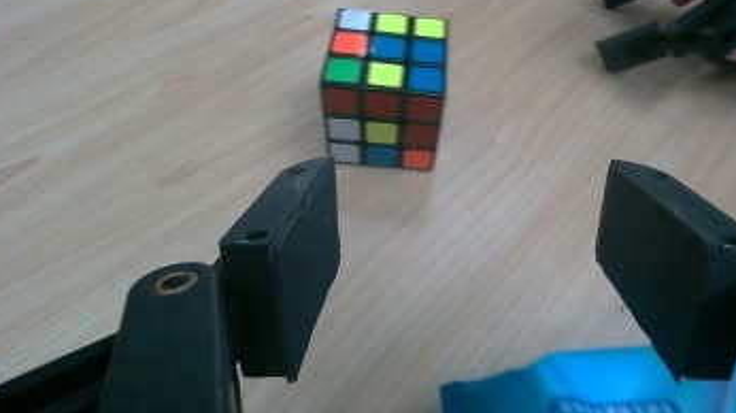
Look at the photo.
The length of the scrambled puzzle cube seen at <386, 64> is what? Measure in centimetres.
Around 7.7 cm.
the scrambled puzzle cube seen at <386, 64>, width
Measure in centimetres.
Around 5.4 cm.
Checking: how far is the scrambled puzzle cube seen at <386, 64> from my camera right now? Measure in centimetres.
Around 21.0 cm.
